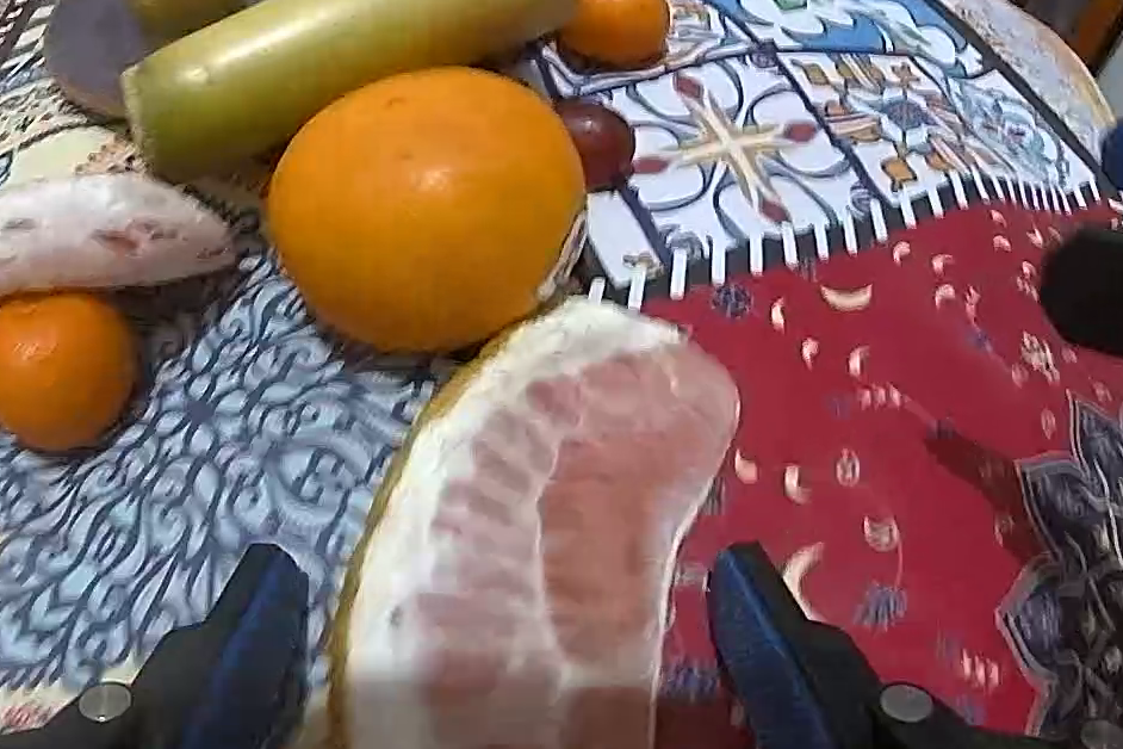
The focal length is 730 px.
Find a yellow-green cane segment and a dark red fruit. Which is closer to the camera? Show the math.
Yellow-green cane segment: pixel (353, 42), depth ≈ 14.4 cm
Dark red fruit: pixel (601, 138), depth ≈ 16.6 cm
Compare the depths: 14.4 < 16.6
Closer: yellow-green cane segment
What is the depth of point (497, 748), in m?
0.091
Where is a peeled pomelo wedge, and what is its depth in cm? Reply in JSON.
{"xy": [544, 625], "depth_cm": 10.2}
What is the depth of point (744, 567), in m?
0.103
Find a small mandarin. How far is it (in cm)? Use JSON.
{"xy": [54, 367], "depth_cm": 12.5}
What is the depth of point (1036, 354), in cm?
14.2
